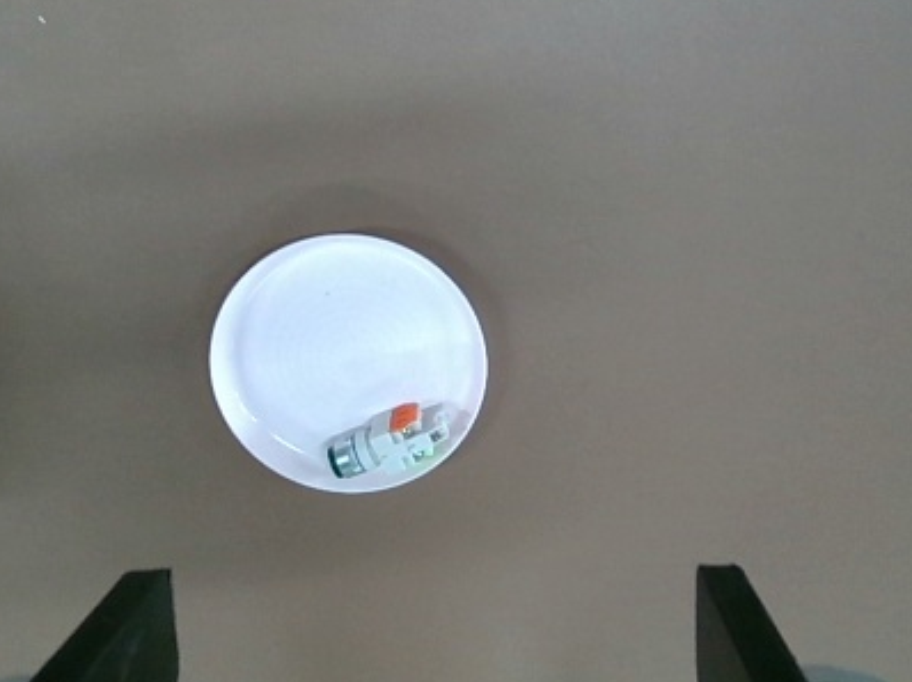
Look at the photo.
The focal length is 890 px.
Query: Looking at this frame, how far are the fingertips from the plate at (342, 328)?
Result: 447 mm.
